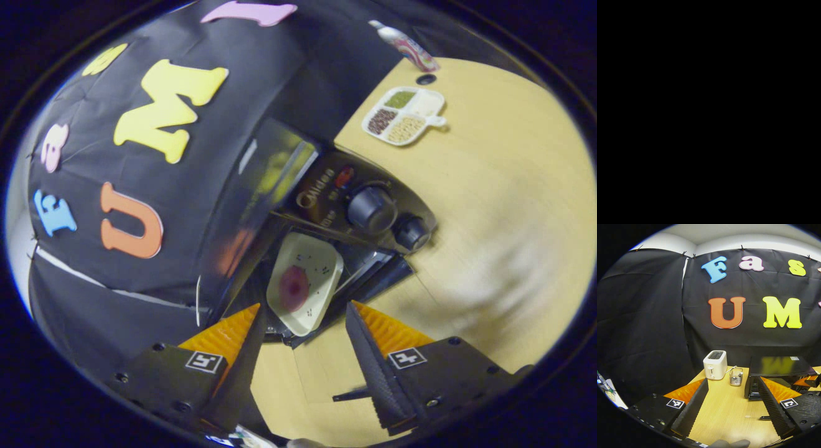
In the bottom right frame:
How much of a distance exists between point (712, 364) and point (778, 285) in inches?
31.88

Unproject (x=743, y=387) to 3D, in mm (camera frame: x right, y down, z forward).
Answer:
(172, 326, 461)

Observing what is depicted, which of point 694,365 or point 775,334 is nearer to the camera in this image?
point 775,334

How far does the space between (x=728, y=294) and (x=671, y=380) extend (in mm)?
922

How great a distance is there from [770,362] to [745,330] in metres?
0.369

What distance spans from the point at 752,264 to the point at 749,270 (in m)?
0.087

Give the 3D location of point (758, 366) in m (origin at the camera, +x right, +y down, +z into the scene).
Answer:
(0.213, 0.154, 0.377)

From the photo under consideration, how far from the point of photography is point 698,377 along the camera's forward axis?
2.003 feet

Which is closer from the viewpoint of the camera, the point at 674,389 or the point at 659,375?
the point at 659,375

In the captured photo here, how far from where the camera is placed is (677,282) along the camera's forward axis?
28.16 inches

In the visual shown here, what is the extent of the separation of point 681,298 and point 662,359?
0.576 metres

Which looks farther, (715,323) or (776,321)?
(715,323)

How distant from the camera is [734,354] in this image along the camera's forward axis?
76.1 centimetres

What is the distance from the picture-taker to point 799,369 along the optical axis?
0.262 meters

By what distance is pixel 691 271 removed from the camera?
772 mm

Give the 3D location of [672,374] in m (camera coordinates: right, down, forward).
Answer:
(-0.328, 0.350, 0.746)

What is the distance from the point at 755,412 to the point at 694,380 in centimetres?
41.5

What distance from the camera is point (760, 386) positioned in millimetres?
108

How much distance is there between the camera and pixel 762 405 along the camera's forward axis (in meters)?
0.295

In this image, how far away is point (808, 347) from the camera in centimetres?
47.9

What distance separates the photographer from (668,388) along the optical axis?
0.693 metres
